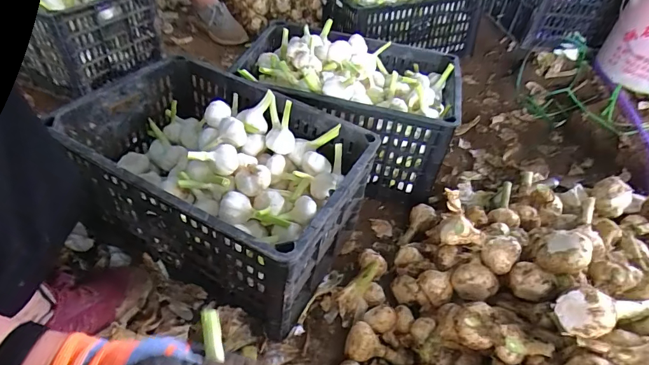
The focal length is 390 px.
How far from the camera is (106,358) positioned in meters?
0.312

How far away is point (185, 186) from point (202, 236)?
112 millimetres

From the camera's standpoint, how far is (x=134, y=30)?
1.006 metres

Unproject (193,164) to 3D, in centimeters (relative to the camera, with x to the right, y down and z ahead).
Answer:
(-20.4, -2.8, 60.9)

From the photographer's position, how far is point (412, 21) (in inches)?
43.10

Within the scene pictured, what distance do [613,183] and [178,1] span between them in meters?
1.468

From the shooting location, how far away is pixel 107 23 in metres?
0.908

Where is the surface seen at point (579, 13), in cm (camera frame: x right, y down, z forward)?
(69.7, -46.2, 106.7)

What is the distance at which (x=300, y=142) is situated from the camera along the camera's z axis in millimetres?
684

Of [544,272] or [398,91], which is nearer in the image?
[544,272]

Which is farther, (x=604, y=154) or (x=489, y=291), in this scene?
(x=604, y=154)

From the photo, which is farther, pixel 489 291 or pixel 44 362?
pixel 489 291

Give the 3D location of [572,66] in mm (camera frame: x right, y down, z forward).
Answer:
(682, -319, 1070)

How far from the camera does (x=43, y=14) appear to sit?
79.9 centimetres

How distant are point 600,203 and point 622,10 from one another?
0.621 m

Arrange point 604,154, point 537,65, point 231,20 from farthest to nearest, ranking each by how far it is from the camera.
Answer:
point 231,20
point 537,65
point 604,154

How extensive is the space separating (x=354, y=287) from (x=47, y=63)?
0.880 meters

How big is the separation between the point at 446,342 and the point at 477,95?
796mm

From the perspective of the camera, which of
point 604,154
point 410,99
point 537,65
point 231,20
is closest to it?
point 410,99

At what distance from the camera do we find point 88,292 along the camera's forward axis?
1.823 feet

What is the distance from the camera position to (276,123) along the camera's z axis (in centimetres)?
68.1

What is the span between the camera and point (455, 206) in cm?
65.8

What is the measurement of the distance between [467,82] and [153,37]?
92.3 cm
